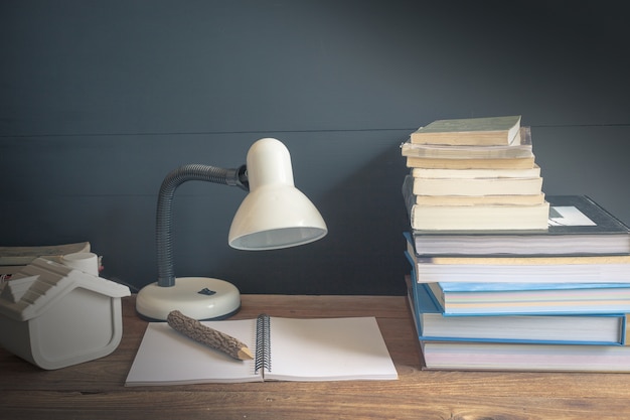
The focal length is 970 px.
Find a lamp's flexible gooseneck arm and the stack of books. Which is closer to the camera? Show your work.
Lamp's flexible gooseneck arm: pixel (168, 207), depth: about 144.8 cm
Stack of books: pixel (473, 176), depth: about 125.5 cm
Compare the depths: 125.5 < 144.8
Answer: stack of books
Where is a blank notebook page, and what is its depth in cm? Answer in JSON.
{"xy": [328, 350], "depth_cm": 130.1}
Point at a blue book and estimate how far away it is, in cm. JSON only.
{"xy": [512, 325], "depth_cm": 124.2}
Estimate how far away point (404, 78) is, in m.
1.49
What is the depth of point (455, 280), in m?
1.24
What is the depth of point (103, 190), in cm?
155.7
